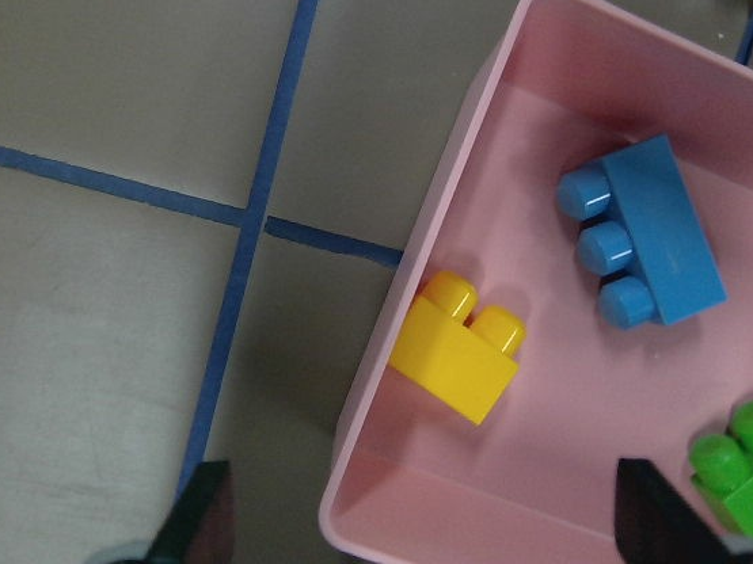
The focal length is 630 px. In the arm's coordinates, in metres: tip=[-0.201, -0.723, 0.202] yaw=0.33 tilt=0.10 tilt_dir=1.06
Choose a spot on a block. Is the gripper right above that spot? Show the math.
Block: pixel (643, 242)
Going straight down, the gripper lands at: (376, 336)
Offset right in the image ~ 0.144 m
Offset up in the image ~ 0.049 m
Image right, in the arm's axes = (cos(yaw), sin(yaw)) = (cos(0.33), sin(0.33)) = (0.946, 0.324)
Image up, in the arm's axes = (-sin(yaw), cos(yaw)) = (-0.324, 0.946)
Move = offset right * image right + offset up * image up = 0.144 * (0.946, 0.324) + 0.049 * (-0.324, 0.946) = (0.120, 0.093) m
Goal = tip + move = (-0.201, -0.723) + (0.120, 0.093) = (-0.081, -0.630) m
Distance to move = sqrt(0.120**2 + 0.093**2) = 0.152 m
Lined up (within 0.02 m)? 0.152 >= 0.02, so no
